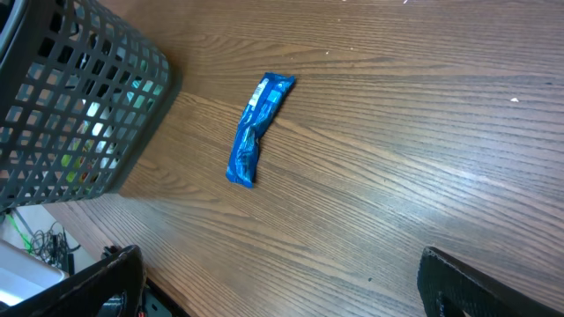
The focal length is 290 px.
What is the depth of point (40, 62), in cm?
39.1
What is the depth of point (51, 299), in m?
0.060
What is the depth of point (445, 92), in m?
0.345
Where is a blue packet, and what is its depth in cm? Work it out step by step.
Pixel: (275, 84)
Opposite edges: (234, 182), (277, 75)
Size in the image = √((277 − 234)² + (182 − 75)²) = 115 px
Real size ≈ 18.4 cm
Distance from the camera = focal length × real size ÷ size in the image = 290 × 18.4 ÷ 115 = 46.4 cm
